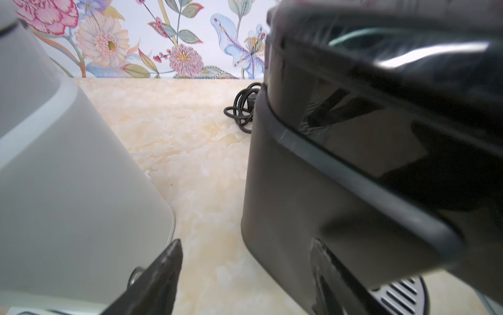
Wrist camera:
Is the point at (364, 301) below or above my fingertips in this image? Below.
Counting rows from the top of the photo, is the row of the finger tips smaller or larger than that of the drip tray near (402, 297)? Smaller.
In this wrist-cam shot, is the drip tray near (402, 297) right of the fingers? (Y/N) Y.
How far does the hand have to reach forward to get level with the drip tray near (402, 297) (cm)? 4.3
